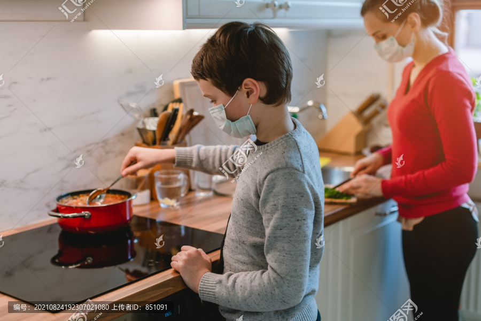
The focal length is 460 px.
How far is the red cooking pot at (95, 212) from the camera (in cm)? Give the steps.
Endpoints: (47, 212), (132, 212)
Actual size ≈ 23.8 cm
Apparent size = 132 - 47 = 85 px
Distance from the camera = focal length * actual size / apparent size = 460 * 23.8 / 85 = 128.8 cm
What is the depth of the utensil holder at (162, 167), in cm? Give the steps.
Endpoints: (156, 145), (156, 200)
Actual size ≈ 20.6 cm
Apparent size = 200 - 145 = 55 px
Distance from the camera = focal length * actual size / apparent size = 460 * 20.6 / 55 = 172.3 cm
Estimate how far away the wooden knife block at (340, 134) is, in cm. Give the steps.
Endpoints: (354, 114), (320, 150)
Actual size ≈ 28.0 cm
Apparent size = sqrt((354 - 320)^2 + (150 - 114)^2) = 50 px
Distance from the camera = focal length * actual size / apparent size = 460 * 28.0 / 50 = 257.6 cm
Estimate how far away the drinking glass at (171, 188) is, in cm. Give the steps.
Endpoints: (171, 169), (171, 206)
Actual size ≈ 13.3 cm
Apparent size = 206 - 169 = 37 px
Distance from the camera = focal length * actual size / apparent size = 460 * 13.3 / 37 = 165.4 cm
